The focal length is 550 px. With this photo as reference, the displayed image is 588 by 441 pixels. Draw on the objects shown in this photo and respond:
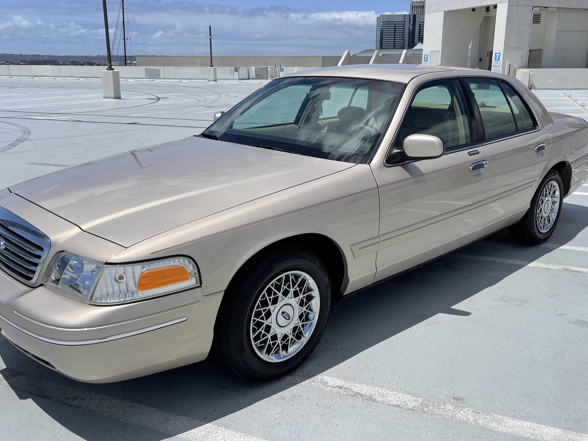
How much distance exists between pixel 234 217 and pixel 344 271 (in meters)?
0.90

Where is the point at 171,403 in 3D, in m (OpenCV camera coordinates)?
(-0.65, 0.97, 2.89)

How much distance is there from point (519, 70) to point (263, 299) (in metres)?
32.1

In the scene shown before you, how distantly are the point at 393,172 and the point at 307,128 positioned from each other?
29.9 inches

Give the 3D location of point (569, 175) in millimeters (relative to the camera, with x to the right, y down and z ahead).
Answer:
(2699, -445, 5458)

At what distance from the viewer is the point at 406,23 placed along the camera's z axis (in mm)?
67291

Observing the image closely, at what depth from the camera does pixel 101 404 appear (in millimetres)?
2869

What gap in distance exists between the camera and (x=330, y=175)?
10.5 feet

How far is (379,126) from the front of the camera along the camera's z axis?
11.6ft

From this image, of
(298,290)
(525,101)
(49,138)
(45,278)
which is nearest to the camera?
(45,278)

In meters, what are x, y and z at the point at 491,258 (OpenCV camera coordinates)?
(1.81, 0.35, 5.08)

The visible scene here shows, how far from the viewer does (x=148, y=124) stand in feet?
44.5

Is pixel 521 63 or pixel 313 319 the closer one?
pixel 313 319

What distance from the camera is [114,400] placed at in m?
2.91

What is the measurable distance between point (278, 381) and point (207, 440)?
23.7 inches

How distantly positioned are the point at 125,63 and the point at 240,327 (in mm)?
65016

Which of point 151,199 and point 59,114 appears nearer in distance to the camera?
point 151,199

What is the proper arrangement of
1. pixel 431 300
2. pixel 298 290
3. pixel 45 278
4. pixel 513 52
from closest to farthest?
pixel 45 278 → pixel 298 290 → pixel 431 300 → pixel 513 52

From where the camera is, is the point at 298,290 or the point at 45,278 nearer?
the point at 45,278

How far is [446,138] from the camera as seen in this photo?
13.0ft

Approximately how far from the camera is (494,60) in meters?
32.7

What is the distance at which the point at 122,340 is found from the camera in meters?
2.39

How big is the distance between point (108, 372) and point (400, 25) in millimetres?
71542
